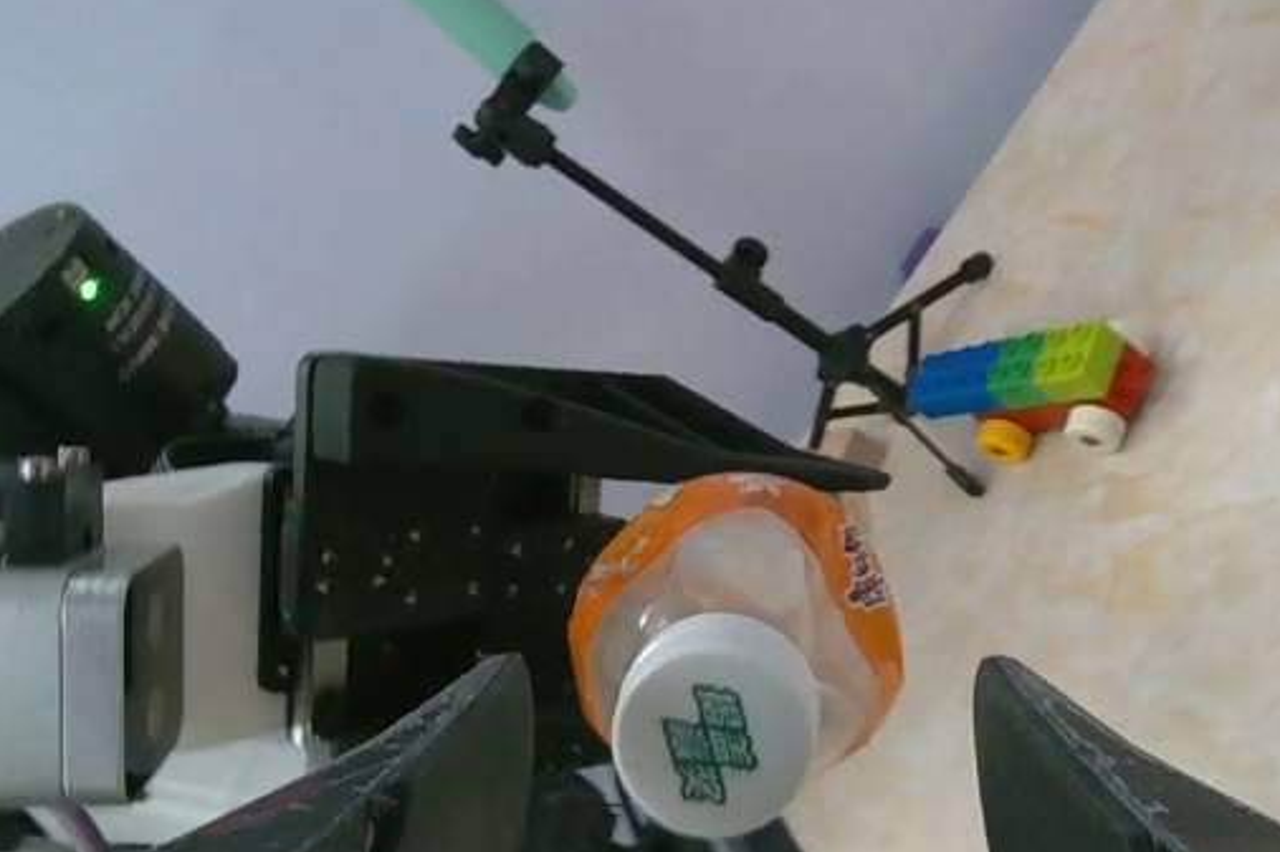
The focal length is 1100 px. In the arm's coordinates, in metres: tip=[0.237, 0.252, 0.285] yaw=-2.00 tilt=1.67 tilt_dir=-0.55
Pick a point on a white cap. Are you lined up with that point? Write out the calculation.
White cap: pixel (719, 721)
Going straight down, the gripper lands at: (774, 682)
Error right in the picture ≈ -0.010 m
Error up in the picture ≈ -0.001 m
Picture right, in the arm's axes = (cos(yaw), sin(yaw)) = (cos(-2.00), sin(-2.00)) = (-0.416, -0.909)
Picture up, in the arm's axes = (-sin(yaw), cos(yaw)) = (0.909, -0.416)
Move = error right × picture right + error up × picture up = -0.010 × (-0.416, -0.909) + (-0.001) × (0.909, -0.416) = (0.003, 0.010) m
Target = tip + move = (0.237, 0.252) + (0.003, 0.010) = (0.240, 0.262) m
Length of the move = √(0.003² + 0.010²) = 0.010 m
Lined up (within 0.02 m)? 0.010 < 0.02, so yes
